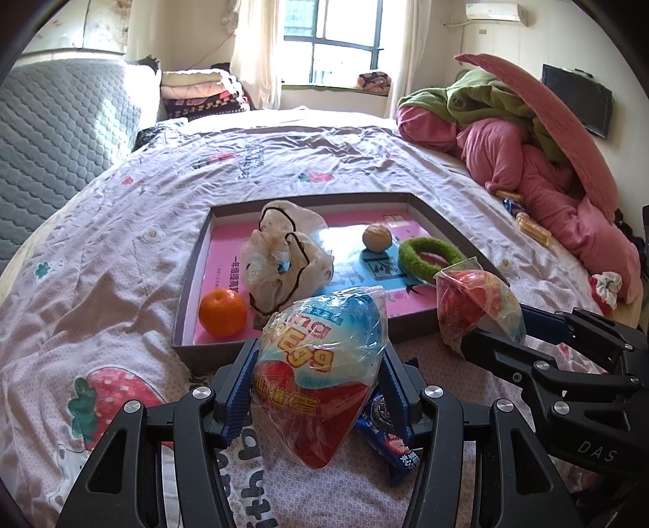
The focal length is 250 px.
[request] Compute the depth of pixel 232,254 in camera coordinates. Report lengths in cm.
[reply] It's roughly 28 centimeters from the lens.
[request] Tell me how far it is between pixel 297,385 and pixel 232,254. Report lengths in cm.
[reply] It comes to 23 centimeters.
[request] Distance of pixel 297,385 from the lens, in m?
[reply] Close to 0.08 meters.
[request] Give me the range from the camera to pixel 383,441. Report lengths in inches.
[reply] 5 inches from the camera.
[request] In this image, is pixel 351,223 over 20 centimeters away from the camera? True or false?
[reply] True
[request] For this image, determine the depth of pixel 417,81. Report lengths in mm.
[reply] About 2160 millimeters.
